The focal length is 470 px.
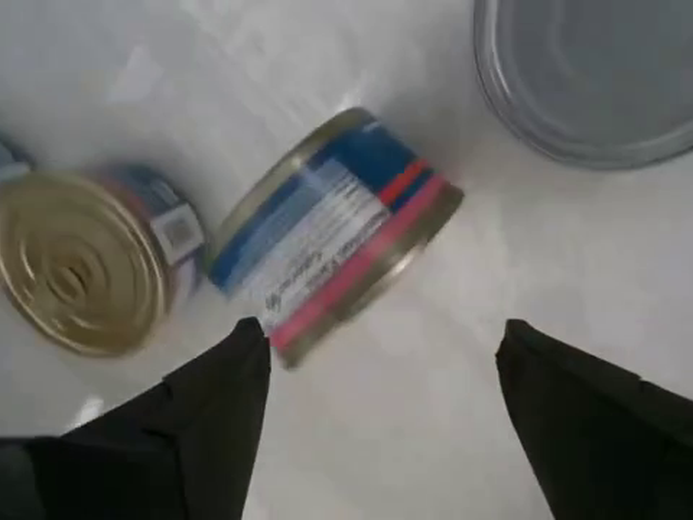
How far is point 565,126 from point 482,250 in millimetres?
67

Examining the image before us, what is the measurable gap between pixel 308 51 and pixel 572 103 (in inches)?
3.91

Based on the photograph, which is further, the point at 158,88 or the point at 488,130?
the point at 158,88

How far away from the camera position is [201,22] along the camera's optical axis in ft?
0.618

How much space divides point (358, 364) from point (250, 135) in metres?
0.121

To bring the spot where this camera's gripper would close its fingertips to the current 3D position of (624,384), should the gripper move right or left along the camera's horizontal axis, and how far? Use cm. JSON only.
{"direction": "right", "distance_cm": 3.5}

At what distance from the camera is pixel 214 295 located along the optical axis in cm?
23.7

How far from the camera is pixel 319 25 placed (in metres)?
0.179

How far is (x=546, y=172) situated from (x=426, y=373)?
10.7 cm

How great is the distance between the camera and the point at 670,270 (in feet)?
0.608

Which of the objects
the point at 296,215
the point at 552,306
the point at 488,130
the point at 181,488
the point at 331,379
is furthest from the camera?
the point at 331,379

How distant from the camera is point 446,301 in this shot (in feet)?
0.693

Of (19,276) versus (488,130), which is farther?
(19,276)

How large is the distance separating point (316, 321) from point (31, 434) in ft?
0.973

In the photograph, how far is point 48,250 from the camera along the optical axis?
195 millimetres

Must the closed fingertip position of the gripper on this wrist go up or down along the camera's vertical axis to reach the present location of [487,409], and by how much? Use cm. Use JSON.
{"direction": "down", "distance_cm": 5.3}

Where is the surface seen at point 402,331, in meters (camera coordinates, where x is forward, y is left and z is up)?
(0.222, -0.026, -0.034)

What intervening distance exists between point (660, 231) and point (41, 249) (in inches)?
9.91

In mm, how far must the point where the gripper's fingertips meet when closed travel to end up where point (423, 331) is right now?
114

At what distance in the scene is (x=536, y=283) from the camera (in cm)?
19.9

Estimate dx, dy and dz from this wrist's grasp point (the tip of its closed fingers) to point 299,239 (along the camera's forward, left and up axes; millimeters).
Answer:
(17, 21, 26)

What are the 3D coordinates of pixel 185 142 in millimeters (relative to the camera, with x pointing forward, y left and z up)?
(210, 73, 53)

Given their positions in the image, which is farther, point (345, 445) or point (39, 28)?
point (345, 445)

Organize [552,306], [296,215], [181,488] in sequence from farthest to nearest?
[552,306] > [296,215] > [181,488]

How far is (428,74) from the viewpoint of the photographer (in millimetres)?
178

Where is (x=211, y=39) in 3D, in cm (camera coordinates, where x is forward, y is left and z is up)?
(19.0, 5.5, 9.0)

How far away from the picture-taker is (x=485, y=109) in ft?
0.584
